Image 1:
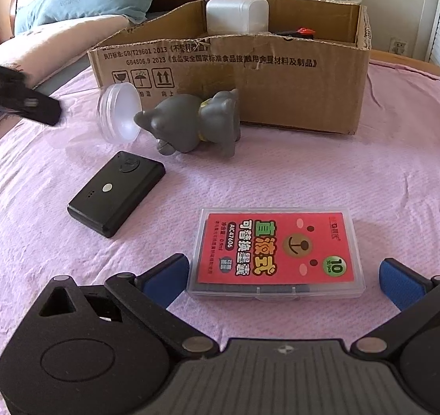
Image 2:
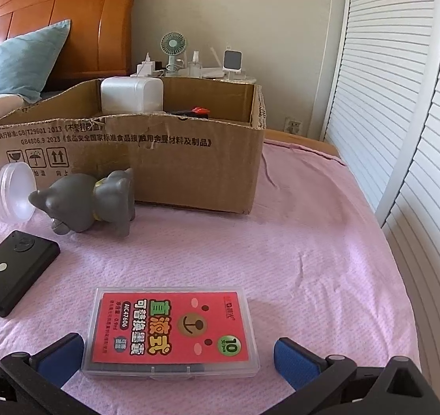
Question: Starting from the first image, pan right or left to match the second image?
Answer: Right.

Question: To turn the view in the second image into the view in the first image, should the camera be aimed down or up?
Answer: Down.

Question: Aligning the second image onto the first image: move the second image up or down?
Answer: Up.

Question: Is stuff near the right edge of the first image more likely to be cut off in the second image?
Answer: No.

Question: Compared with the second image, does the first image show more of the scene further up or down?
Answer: Down.

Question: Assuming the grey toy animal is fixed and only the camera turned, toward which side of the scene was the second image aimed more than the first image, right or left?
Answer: Right.

